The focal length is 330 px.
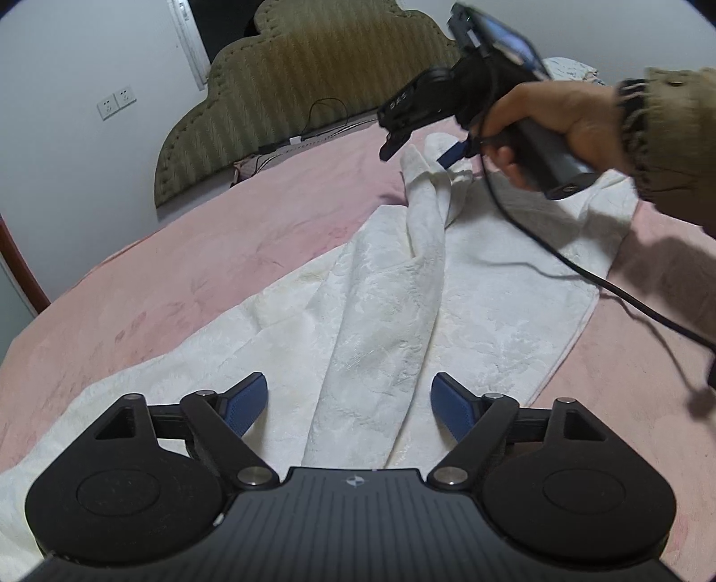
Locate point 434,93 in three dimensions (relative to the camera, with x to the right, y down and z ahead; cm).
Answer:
(5.7, -15.0, 20.1)

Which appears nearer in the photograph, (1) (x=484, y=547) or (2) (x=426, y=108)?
(1) (x=484, y=547)

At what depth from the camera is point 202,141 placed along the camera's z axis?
3.747 ft

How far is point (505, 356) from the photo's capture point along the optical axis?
164 mm

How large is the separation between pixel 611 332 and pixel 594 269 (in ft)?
0.181

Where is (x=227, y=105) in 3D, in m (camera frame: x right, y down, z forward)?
(-0.525, -0.809, 1.125)

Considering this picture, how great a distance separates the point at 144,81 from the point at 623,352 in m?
1.600

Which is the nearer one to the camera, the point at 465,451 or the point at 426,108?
the point at 465,451

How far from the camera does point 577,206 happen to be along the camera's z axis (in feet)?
0.751

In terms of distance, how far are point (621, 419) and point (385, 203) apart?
0.297 m

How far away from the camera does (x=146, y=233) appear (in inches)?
47.34

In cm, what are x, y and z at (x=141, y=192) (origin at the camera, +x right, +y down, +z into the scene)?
(-88.6, -45.6, 112.3)

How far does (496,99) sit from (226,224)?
1.258ft

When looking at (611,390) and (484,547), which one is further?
(611,390)

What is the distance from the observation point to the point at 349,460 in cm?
12.5

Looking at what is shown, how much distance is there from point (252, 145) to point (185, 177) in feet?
1.003

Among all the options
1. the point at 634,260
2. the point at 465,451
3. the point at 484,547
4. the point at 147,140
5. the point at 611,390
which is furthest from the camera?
the point at 147,140

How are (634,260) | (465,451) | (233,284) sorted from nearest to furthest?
(465,451) → (634,260) → (233,284)

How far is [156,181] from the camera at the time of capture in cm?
112.3

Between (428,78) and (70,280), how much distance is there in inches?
62.74

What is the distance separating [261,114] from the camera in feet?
3.942

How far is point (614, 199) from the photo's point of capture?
22.4 cm

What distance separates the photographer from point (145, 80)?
0.942 metres
